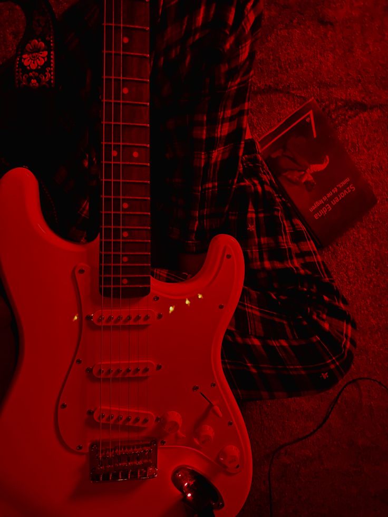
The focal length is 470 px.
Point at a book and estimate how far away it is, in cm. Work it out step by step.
Position in the image: (317, 173)
Opposite edges: (287, 118), (346, 228)
Apparent span = √((346 - 287)² + (228 - 118)²) = 125 px
Real span ≈ 21.6 cm
Distance from the camera = focal length · real span / apparent span = 470 · 21.6 / 125 = 81.2 cm
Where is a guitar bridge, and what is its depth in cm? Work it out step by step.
Position in the image: (123, 460)
Opposite edges: (90, 462), (157, 458)
Apparent span = √((157 - 90)² + (462 - 458)²) = 67 px
Real span ≈ 7.3 cm
Distance from the camera = focal length · real span / apparent span = 470 · 7.3 / 67 = 51.2 cm
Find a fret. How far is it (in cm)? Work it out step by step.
Position in the image: (124, 286)
Opposite edges: (100, 288), (147, 285)
Apparent span = √((147 - 100)² + (288 - 285)²) = 47 px
Real span ≈ 5.1 cm
Distance from the camera = focal length · real span / apparent span = 470 · 5.1 / 47 = 51.0 cm
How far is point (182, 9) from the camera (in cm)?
57.3
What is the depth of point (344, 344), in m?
0.658
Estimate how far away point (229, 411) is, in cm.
53.3
